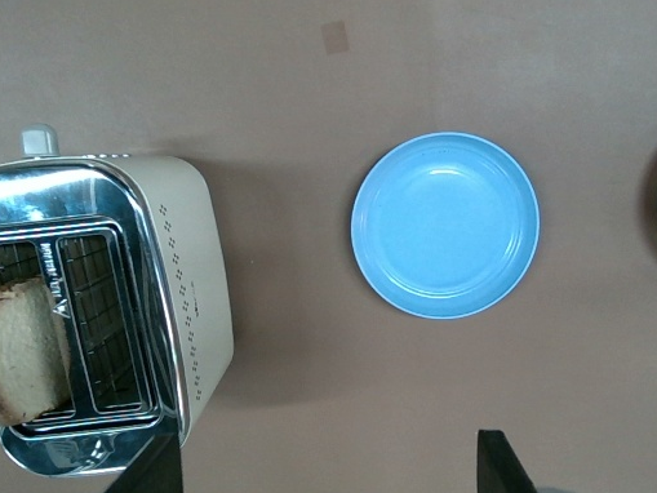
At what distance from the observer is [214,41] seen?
0.52 m

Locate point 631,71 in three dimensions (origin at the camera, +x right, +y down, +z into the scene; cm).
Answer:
(32.0, -18.5, 50.4)

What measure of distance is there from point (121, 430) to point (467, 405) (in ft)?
1.24

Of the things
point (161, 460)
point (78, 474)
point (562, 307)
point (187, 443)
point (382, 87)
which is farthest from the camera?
point (187, 443)

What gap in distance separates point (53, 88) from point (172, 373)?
33.7 cm

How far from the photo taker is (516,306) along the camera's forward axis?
556 mm

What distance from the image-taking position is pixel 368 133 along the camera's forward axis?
0.53m

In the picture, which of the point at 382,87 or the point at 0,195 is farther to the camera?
the point at 382,87

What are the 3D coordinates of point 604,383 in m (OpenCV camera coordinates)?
(0.329, 0.164, 0.569)

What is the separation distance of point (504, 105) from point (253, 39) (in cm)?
26.8

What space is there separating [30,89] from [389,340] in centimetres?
46.2

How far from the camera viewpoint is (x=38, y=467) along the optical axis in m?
0.41

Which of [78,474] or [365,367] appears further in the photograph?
[365,367]

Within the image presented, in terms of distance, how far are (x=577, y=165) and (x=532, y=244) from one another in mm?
100

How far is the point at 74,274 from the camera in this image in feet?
1.28

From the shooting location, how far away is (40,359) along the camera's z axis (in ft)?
1.27

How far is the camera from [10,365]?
36.4 centimetres

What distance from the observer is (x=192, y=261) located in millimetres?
446

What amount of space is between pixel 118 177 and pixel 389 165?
264 mm

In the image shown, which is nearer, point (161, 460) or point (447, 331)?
point (161, 460)

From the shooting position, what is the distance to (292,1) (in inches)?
19.95

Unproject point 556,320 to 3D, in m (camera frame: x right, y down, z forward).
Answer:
(0.264, 0.086, 0.557)

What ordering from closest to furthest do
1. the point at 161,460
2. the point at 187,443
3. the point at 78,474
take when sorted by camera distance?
the point at 161,460 < the point at 78,474 < the point at 187,443
